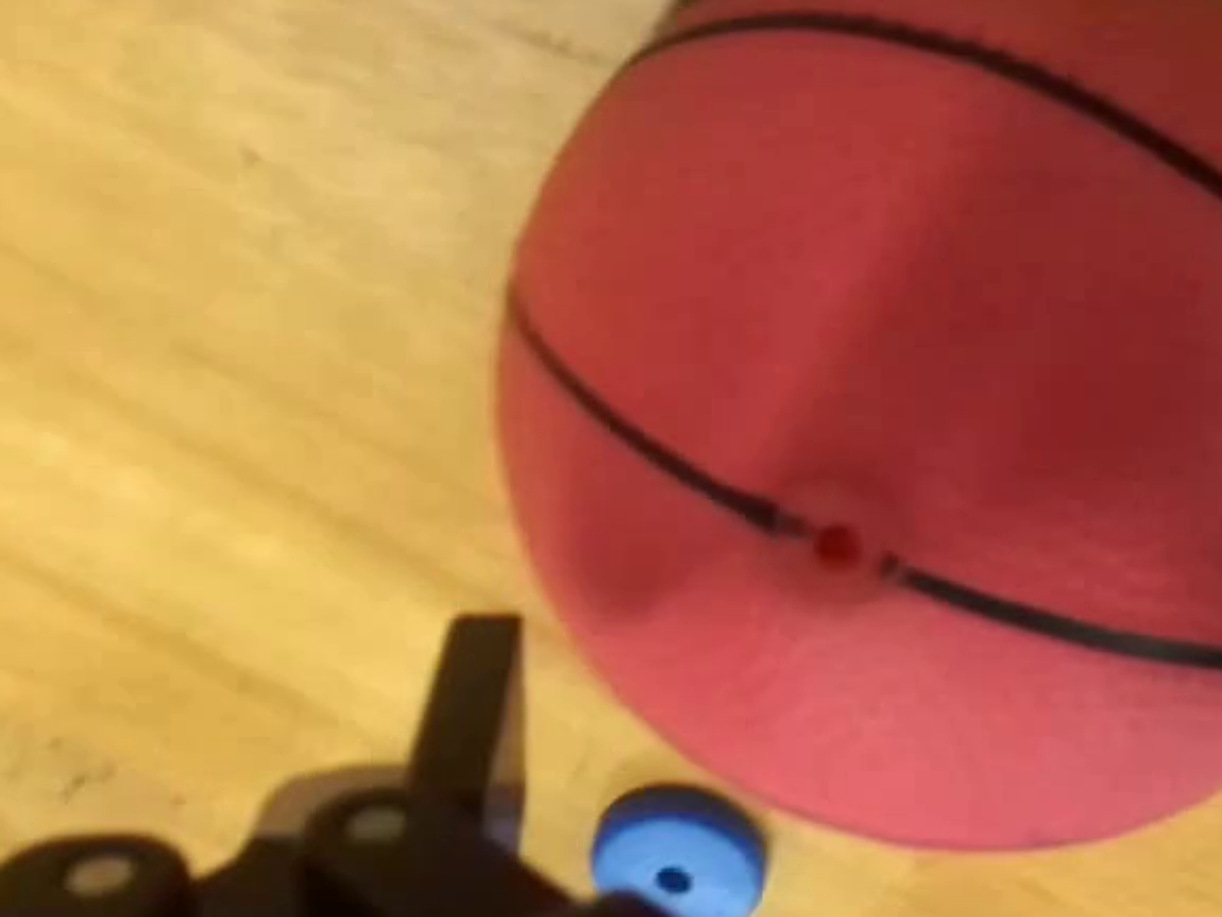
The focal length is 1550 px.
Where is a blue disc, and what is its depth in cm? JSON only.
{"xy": [676, 854], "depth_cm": 33.2}
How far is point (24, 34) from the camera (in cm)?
26.4
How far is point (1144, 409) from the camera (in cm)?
15.9
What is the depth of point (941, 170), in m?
0.163
